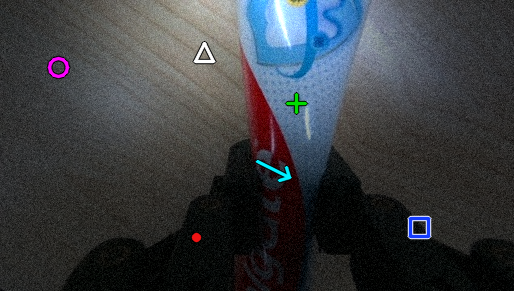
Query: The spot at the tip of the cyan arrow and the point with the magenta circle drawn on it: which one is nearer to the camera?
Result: spot at the tip of the cyan arrow
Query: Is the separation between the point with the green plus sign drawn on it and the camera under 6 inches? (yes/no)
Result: Yes
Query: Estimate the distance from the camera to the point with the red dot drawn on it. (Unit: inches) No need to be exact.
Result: 2
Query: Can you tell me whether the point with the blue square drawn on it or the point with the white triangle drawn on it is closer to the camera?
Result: point with the blue square drawn on it
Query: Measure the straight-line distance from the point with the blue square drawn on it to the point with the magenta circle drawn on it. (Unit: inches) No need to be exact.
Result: 6
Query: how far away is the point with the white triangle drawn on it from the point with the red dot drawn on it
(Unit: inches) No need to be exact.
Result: 3
